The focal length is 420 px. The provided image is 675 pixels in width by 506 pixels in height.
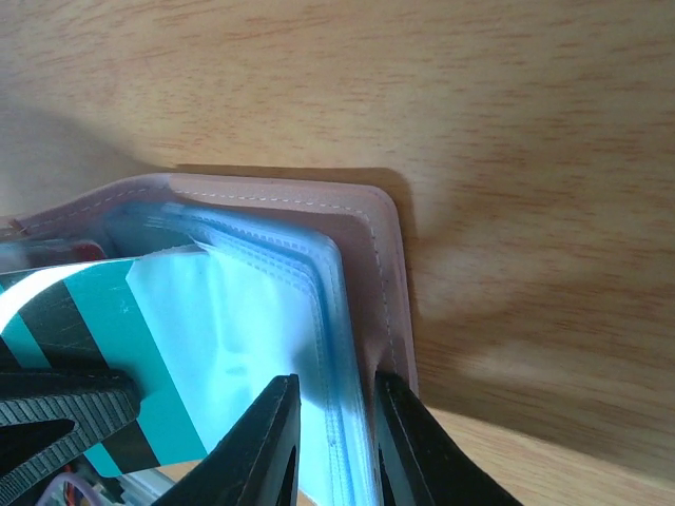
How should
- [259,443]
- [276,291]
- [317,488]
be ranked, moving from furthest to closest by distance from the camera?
[317,488] → [276,291] → [259,443]

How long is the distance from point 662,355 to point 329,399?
6.2cm

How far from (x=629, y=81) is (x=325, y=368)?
2.78 inches

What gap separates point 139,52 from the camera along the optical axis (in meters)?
0.09

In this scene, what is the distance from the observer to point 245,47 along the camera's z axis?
7.2 cm

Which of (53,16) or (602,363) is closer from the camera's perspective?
(602,363)

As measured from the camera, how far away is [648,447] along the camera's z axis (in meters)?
0.07

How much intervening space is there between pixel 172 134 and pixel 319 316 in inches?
2.09

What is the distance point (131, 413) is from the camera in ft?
0.37

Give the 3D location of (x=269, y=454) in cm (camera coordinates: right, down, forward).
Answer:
(-1.0, 3.2, 6.5)

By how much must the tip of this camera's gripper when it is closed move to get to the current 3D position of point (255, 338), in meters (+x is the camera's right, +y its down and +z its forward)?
(-0.019, -0.013, 0.003)

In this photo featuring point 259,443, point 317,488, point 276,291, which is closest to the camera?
point 259,443

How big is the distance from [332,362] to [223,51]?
6.4 centimetres

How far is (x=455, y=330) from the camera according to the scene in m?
0.08

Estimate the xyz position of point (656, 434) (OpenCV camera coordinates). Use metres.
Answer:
(0.053, 0.031, 0.068)

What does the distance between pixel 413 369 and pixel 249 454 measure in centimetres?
4.1

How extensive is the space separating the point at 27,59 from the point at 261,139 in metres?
0.08

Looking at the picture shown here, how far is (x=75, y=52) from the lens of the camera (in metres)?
0.10

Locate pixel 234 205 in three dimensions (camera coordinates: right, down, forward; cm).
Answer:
(-2.2, -1.0, 9.0)

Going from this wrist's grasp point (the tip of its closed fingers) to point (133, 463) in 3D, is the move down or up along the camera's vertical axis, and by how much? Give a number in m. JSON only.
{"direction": "down", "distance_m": 0.034}

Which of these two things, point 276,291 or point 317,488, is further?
point 317,488

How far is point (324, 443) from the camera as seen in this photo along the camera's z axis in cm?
10.2

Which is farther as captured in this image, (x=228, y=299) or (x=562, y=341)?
(x=228, y=299)

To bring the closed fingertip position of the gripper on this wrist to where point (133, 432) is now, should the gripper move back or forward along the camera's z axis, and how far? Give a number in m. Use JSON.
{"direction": "forward", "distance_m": 0.029}

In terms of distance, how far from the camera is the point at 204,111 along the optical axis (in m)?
0.09

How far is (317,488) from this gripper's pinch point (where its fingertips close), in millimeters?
36

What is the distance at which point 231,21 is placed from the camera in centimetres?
7.0
